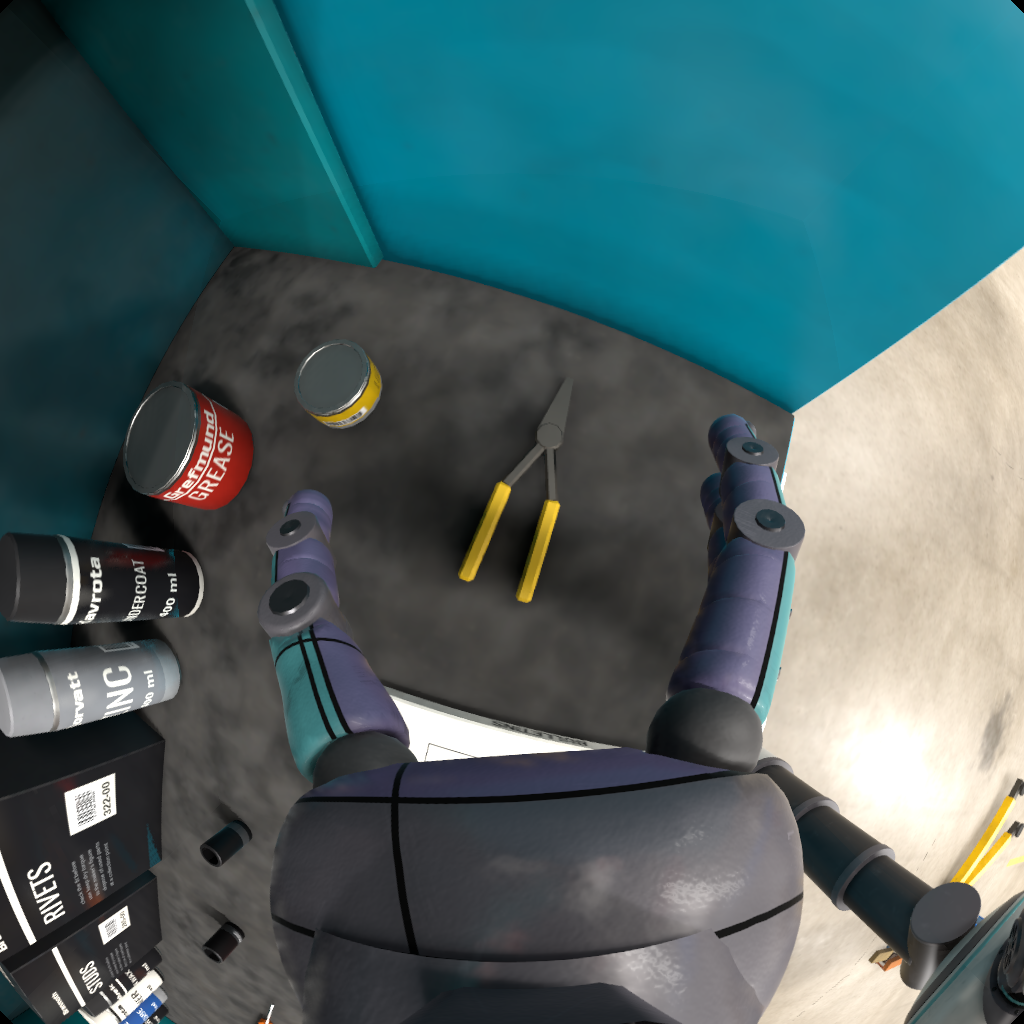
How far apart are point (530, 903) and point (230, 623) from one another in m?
0.423

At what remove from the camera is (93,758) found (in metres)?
0.219

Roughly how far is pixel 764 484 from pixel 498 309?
1.194 feet

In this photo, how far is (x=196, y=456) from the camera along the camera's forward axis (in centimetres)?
27.8

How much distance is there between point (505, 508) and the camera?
0.345 m

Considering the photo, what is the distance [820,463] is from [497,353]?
5.036ft

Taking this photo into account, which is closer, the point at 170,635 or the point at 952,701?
the point at 170,635

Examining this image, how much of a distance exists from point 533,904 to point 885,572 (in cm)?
196.5

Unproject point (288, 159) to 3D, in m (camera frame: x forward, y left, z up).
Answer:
(0.236, 0.184, 0.289)

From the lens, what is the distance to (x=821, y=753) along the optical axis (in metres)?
1.178

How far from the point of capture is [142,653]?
289mm

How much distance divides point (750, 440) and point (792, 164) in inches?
8.16

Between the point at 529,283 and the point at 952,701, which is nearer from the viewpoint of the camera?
the point at 529,283

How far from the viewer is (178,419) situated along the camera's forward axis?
0.274 m

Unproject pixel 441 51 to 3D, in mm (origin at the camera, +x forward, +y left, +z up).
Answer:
(143, 40, 264)

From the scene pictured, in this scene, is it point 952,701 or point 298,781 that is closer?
point 298,781

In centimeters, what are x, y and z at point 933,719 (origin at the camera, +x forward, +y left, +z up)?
(114.5, -197.0, -97.0)

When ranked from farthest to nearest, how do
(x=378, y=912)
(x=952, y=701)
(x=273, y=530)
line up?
(x=952, y=701) > (x=273, y=530) > (x=378, y=912)

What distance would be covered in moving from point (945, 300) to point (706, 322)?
0.643ft

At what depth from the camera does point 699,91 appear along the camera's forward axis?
125mm

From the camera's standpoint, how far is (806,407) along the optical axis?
4.505ft

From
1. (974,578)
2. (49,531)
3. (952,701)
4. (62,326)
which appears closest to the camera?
(62,326)

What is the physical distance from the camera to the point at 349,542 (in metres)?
0.345
